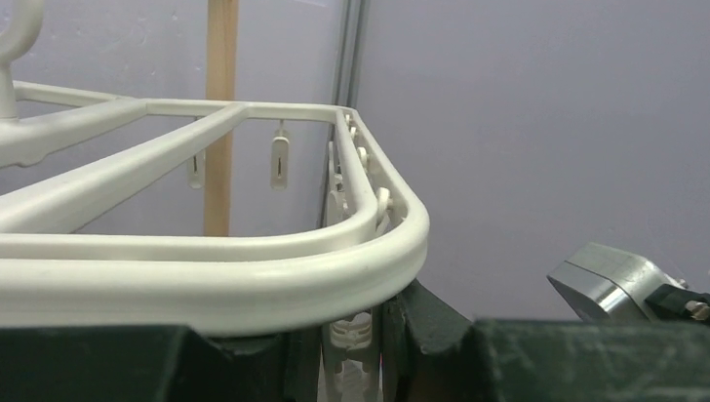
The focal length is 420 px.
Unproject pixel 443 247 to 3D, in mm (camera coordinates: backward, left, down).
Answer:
(-603, -127, 67)

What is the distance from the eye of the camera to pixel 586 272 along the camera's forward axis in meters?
0.15

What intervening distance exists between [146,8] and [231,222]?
323 mm

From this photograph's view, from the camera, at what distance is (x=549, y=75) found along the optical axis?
46.3cm

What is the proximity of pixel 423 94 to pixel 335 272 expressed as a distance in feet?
1.81

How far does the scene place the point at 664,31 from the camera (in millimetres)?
380

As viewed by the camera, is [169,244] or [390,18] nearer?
[169,244]

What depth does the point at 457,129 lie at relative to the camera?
0.56 meters

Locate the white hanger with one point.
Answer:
(187, 286)

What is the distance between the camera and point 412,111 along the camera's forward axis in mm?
617

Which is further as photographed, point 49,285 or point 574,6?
point 574,6

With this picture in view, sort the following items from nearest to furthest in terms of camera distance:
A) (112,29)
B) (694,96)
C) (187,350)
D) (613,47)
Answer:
(187,350) → (694,96) → (613,47) → (112,29)

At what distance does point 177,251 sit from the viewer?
0.08m

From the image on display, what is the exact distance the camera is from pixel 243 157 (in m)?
0.66

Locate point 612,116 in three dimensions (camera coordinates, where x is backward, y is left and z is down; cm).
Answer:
(-42.1, -25.9, -8.5)

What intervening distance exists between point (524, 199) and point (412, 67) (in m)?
0.25

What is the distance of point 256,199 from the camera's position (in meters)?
0.69

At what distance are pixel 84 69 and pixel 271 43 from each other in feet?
0.79
